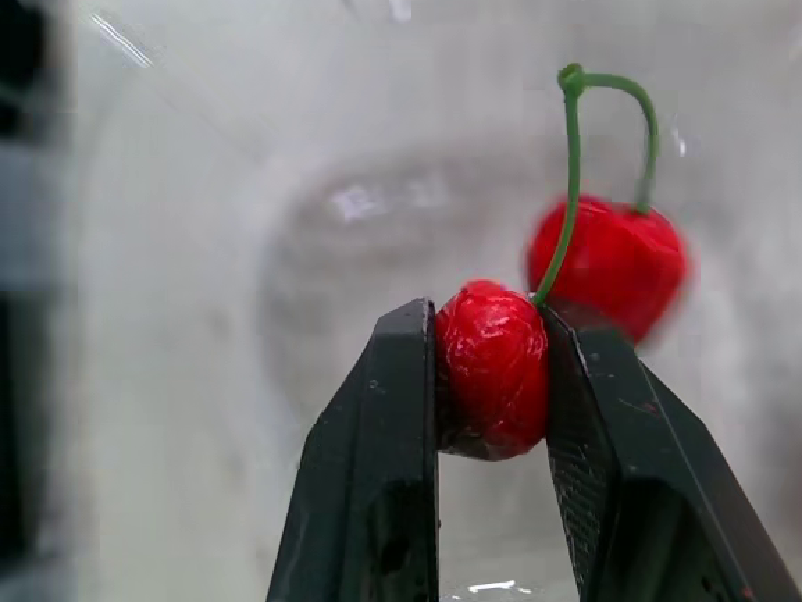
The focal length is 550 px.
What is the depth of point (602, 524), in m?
0.061
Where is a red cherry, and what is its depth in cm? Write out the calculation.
Location: (491, 330)
Opposite edges: (488, 281), (498, 458)
Apparent size = sqrt((498 - 488)**2 + (458 - 281)**2) = 177 px
True size ~ 2.7 cm
Depth = focal length * true size / apparent size = 550 * 2.7 / 177 = 8.4 cm
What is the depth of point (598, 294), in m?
0.094
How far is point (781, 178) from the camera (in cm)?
14.6
